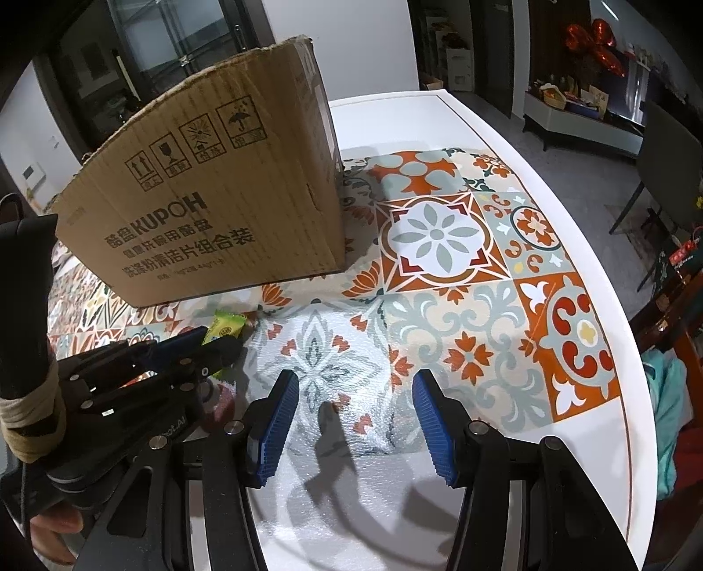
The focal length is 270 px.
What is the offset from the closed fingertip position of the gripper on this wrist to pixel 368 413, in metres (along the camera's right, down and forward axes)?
(0.006, 0.024, 0.010)

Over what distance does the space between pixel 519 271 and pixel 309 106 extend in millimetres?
171

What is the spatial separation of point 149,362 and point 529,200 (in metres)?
0.33

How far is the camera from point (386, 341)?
160mm

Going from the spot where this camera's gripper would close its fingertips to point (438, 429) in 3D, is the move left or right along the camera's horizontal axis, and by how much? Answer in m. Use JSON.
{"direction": "right", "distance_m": 0.028}

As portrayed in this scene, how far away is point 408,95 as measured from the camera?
404 mm

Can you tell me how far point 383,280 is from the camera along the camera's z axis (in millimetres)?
183

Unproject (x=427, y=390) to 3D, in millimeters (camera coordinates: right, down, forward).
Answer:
(29, 35, 102)

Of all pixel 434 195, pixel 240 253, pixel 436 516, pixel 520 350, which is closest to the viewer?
pixel 436 516

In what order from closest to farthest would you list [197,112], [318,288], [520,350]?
[197,112]
[520,350]
[318,288]

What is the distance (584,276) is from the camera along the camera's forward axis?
0.499ft

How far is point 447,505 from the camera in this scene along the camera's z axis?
10.5 cm

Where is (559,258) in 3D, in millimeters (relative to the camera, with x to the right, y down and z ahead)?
(159, -34, 165)

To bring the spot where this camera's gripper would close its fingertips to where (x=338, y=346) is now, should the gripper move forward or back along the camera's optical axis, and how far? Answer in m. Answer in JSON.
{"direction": "forward", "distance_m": 0.035}

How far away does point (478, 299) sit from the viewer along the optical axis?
0.16m

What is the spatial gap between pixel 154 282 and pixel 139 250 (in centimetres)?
4.1

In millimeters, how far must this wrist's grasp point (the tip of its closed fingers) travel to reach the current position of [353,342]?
36

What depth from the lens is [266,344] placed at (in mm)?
174

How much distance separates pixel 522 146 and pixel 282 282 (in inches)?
85.77

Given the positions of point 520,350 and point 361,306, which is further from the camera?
point 361,306

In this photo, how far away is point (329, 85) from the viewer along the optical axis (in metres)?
0.95

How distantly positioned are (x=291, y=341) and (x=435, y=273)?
106 mm

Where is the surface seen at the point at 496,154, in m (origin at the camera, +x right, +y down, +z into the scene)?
(0.163, -0.171, 0.248)

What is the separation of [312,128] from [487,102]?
3197 millimetres

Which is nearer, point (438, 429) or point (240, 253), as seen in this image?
point (438, 429)

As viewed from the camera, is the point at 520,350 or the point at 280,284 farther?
the point at 280,284

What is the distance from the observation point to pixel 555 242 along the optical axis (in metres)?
0.17
